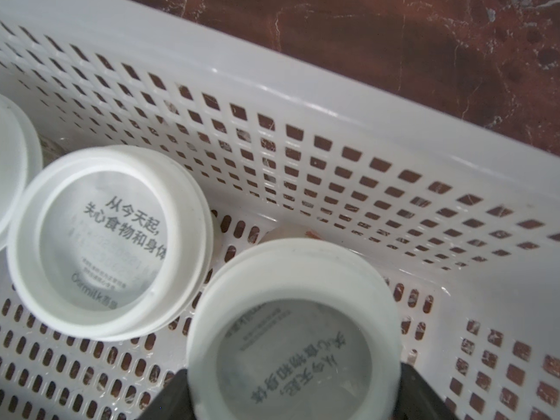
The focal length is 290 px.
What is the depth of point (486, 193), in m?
0.092
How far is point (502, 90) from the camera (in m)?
0.191
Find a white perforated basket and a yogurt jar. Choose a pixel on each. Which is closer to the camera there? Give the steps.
White perforated basket: pixel (550, 273), depth ≈ 11.6 cm
Yogurt jar: pixel (294, 347), depth ≈ 8.8 cm
Comparison: 8.8 < 11.6
Closer to the camera: yogurt jar
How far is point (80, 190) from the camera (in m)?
0.110
